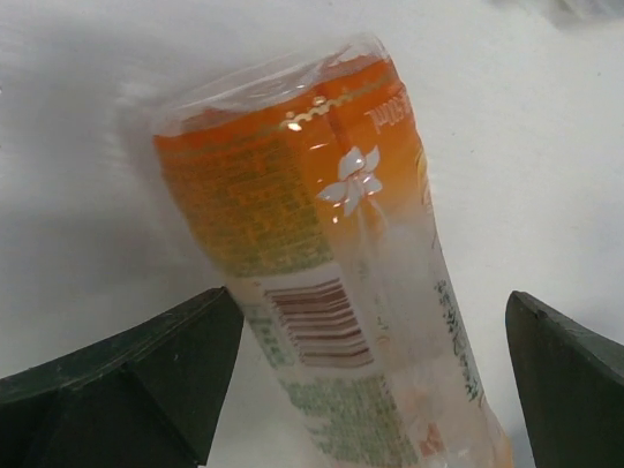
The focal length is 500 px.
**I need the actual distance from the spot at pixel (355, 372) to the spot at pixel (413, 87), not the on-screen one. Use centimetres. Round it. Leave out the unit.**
12

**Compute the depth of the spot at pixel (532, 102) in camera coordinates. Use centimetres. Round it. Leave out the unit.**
22

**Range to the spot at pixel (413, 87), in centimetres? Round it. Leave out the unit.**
19

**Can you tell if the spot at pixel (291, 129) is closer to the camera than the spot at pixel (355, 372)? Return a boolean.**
true

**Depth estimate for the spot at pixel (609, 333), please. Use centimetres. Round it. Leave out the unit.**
28

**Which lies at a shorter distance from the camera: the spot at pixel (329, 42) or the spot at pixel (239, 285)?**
spot at pixel (239, 285)

